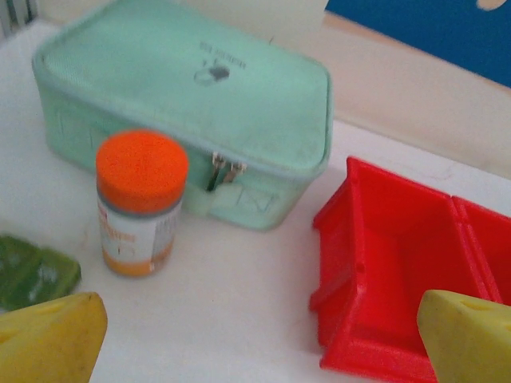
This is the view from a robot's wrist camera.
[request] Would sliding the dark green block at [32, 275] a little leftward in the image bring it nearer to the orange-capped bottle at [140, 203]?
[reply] No
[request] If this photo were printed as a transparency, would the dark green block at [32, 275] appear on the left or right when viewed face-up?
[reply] Left
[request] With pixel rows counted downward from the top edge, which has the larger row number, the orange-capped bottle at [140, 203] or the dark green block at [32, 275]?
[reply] The dark green block
